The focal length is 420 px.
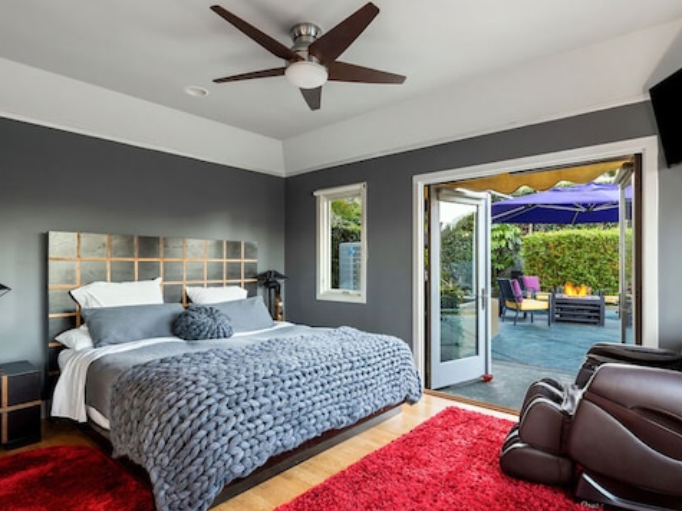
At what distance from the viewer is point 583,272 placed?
29.9 feet

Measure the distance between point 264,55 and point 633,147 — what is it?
107 inches

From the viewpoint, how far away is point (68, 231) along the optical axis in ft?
12.0

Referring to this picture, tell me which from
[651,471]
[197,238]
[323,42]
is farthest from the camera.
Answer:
[197,238]

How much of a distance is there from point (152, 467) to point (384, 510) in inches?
44.3

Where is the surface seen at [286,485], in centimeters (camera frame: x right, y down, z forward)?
(-31, 130, 234)

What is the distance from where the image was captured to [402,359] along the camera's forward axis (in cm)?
330

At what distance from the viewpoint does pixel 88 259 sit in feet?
12.1

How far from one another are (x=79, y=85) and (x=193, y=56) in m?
1.13

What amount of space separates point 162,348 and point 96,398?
522mm

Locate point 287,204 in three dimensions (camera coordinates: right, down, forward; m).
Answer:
(-0.68, -0.65, 5.45)

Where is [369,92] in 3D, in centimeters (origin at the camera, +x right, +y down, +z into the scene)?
(25, -144, 378)

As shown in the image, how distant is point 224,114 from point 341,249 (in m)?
1.94

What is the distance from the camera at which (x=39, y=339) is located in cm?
347

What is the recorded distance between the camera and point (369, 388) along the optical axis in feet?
9.59

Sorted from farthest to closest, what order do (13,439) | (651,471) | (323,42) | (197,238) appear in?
(197,238)
(13,439)
(323,42)
(651,471)

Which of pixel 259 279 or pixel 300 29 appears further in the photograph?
pixel 259 279

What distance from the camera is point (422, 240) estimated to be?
164 inches

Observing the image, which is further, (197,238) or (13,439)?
(197,238)

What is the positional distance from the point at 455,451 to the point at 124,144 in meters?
3.87

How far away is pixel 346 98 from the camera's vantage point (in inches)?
154

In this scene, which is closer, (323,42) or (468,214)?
(323,42)

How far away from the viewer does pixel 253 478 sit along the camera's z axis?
230 centimetres
